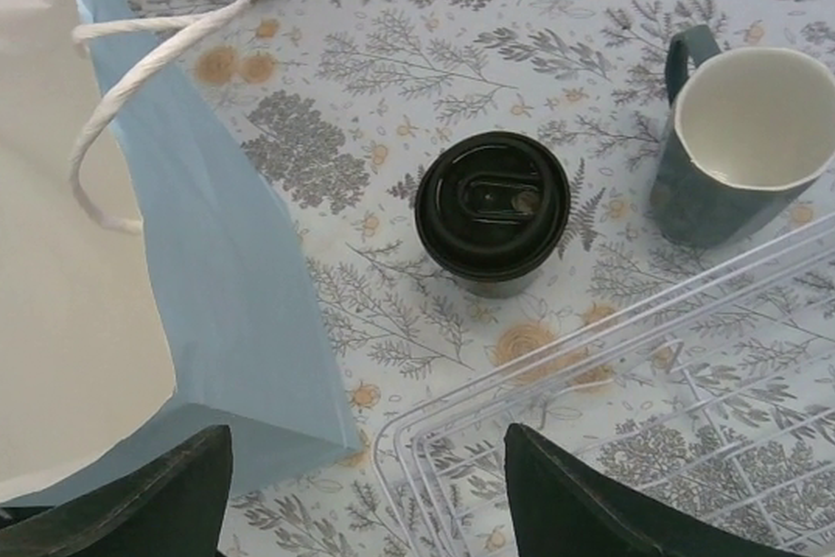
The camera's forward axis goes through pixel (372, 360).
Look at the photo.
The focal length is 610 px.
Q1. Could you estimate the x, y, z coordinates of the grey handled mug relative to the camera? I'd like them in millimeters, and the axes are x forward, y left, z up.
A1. (331, -213, 132)

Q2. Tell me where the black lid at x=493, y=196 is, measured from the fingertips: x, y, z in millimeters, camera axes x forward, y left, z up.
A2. (194, -70, 111)

